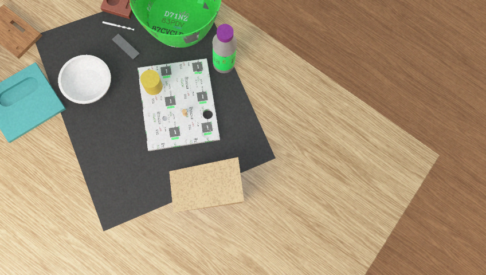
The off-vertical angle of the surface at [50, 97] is 90°.
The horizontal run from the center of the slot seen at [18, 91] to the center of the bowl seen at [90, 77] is 134 millimetres.
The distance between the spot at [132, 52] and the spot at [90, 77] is 99 millimetres.
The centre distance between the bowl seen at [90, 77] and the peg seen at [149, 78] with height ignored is 133 millimetres.
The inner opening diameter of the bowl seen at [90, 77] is 92 millimetres.
